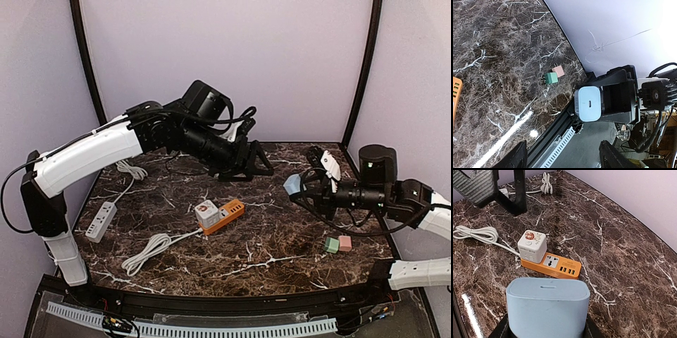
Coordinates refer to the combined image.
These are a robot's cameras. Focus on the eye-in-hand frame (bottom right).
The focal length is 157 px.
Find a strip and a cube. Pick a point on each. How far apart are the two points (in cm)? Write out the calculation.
Strip: at (557, 266), depth ≈ 39.2 cm
Cube: at (532, 246), depth ≈ 35.7 cm
Offset in the image plane ≈ 7.9 cm
Depth offset = 39.2 − 35.7 = 3.5 cm
Straight-line distance = √(offset in the image plane² + depth offset²) = √(7.9² + 3.5²) = 8.6 cm
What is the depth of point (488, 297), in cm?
35.9
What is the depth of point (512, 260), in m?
0.438
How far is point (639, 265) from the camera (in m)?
0.426
